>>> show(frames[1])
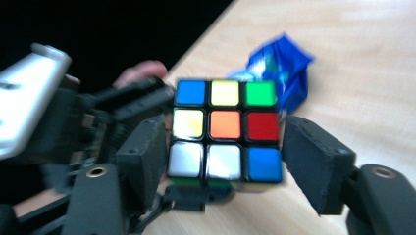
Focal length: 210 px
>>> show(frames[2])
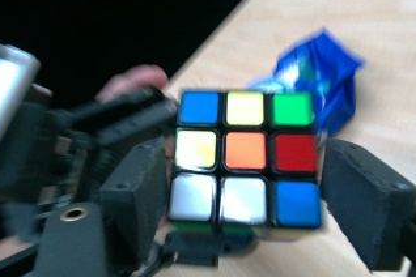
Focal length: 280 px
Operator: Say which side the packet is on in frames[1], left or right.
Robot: right
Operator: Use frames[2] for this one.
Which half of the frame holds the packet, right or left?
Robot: right
